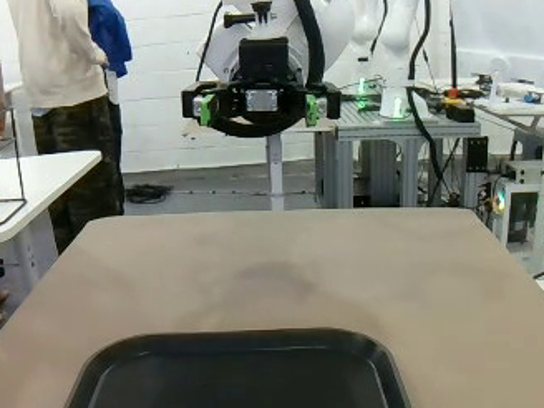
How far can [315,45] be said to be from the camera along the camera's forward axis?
0.700 metres

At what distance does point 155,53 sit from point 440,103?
2.240 m

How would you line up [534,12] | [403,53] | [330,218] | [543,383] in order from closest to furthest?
[543,383] < [330,218] < [534,12] < [403,53]

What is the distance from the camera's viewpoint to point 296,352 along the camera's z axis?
533 mm

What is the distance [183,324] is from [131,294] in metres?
0.096

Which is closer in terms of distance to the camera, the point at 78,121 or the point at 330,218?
the point at 330,218

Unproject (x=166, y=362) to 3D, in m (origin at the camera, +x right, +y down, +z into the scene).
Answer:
(-0.095, 0.141, 0.518)

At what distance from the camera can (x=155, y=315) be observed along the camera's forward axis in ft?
1.998

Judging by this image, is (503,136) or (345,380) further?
(503,136)

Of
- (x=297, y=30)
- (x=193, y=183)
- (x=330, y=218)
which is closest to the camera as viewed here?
(x=297, y=30)

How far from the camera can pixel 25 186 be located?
41.90 inches

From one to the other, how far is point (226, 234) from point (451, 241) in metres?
0.312

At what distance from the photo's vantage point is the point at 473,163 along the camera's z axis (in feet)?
8.599

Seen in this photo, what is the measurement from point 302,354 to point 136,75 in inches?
151.72

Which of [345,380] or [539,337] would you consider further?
[539,337]

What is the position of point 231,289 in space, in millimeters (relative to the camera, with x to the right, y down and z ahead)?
(-45, 95, 663)

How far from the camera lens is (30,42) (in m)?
2.102

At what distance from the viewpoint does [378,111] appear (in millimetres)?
2680

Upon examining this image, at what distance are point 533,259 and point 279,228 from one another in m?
2.327

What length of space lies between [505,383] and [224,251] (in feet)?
1.338

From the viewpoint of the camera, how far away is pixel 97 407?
0.454 m

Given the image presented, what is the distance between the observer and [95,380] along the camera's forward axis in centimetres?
48.4

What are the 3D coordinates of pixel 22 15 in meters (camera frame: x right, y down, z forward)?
(-0.939, -0.745, 2.088)
